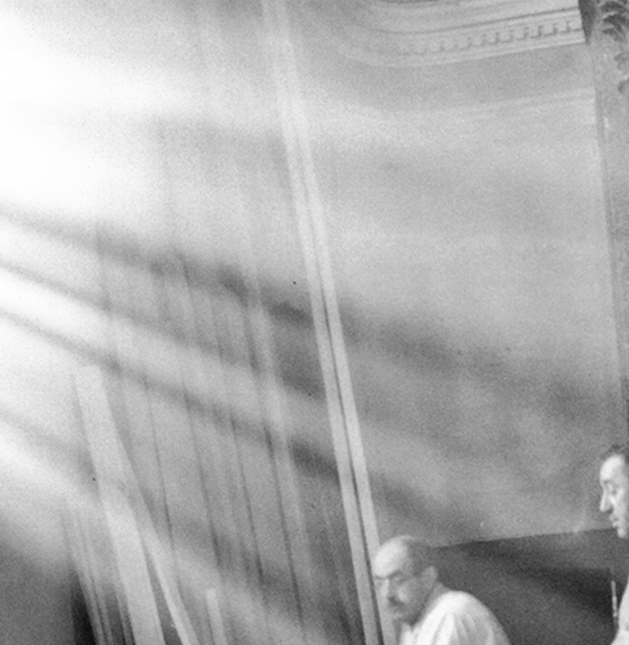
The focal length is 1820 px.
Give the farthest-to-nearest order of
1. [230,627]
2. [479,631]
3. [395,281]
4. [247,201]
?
[395,281] → [247,201] → [230,627] → [479,631]

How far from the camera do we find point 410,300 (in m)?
9.39

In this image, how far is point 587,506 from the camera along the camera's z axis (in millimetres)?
8727

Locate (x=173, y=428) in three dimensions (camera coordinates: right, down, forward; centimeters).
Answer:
(-53, 39, 692)

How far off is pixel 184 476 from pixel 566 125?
3.43m

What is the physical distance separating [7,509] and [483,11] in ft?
14.0

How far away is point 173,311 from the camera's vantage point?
715 centimetres

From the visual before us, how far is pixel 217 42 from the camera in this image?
8.01 m

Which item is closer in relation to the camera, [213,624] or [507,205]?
[213,624]

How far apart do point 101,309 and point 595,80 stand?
2873mm

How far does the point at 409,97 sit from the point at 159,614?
3921 millimetres

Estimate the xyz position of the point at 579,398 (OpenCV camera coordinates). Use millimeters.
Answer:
(1299, 371, 8969)

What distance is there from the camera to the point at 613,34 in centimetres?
834

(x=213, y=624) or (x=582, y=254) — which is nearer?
(x=213, y=624)

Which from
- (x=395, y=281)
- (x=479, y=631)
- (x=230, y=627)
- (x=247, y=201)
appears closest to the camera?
(x=479, y=631)

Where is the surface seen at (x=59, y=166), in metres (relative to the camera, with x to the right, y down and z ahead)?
(-0.96, -0.59, 6.91)

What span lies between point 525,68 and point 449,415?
1850mm

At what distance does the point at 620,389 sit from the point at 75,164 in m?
2.78

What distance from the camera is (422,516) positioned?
9.02 meters

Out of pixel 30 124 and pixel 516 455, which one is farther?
pixel 516 455

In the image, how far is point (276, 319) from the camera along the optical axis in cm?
809

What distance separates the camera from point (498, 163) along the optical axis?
9.42 metres

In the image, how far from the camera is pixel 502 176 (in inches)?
369
